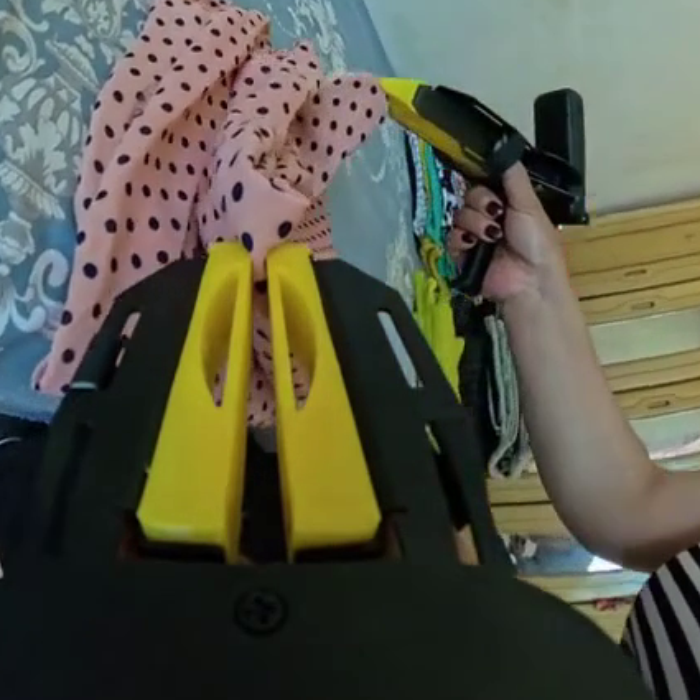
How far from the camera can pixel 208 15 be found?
10.46 inches

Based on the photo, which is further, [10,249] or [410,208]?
[410,208]

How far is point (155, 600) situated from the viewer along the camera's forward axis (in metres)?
0.051

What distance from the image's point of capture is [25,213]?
165 millimetres

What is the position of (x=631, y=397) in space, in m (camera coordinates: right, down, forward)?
(1.080, 0.217, 1.630)

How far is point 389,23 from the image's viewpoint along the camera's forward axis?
0.998 meters

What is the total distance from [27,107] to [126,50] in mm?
104

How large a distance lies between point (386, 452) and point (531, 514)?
1.847 metres

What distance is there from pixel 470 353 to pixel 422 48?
0.839 metres

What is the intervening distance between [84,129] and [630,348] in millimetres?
1934

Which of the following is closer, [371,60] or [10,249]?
[10,249]

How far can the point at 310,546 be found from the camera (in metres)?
0.069

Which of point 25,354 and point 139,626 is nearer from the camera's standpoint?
point 139,626

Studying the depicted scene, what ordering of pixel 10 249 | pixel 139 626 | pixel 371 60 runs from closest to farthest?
pixel 139 626
pixel 10 249
pixel 371 60

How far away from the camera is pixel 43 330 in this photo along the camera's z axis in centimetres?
18.2

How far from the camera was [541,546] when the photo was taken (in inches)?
68.39

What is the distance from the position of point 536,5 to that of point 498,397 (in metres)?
1.048

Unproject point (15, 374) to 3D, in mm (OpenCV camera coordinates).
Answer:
(-169, 19, 197)

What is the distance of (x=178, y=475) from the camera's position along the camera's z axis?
70 millimetres

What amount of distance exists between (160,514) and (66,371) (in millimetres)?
150

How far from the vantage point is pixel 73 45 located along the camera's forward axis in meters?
0.188

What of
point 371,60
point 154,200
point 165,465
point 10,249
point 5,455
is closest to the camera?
point 165,465

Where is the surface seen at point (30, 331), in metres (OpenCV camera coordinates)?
(-0.144, -0.003, 0.177)
